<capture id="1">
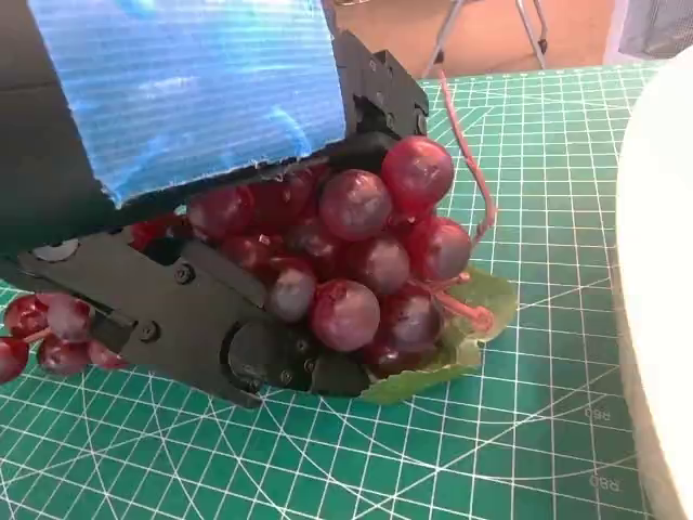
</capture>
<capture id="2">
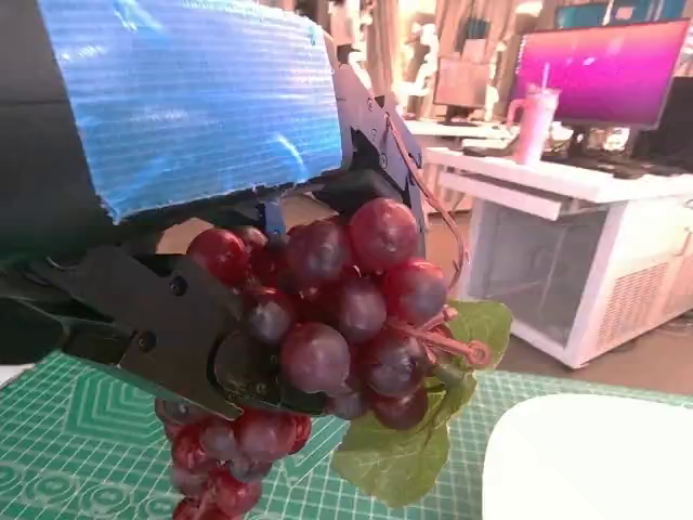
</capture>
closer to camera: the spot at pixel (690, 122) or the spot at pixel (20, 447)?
The spot at pixel (20, 447)

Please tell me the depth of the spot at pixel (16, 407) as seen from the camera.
Roughly 29.1 cm

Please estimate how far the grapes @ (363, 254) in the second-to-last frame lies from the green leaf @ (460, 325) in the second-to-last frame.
Roughly 4.1 cm

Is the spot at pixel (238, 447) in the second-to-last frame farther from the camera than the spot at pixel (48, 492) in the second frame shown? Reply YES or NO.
NO

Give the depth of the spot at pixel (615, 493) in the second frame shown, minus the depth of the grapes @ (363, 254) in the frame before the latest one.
14.6 cm

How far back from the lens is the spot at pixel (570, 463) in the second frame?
Roughly 25.9 cm

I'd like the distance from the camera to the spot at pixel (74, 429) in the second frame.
Roughly 27.6 cm

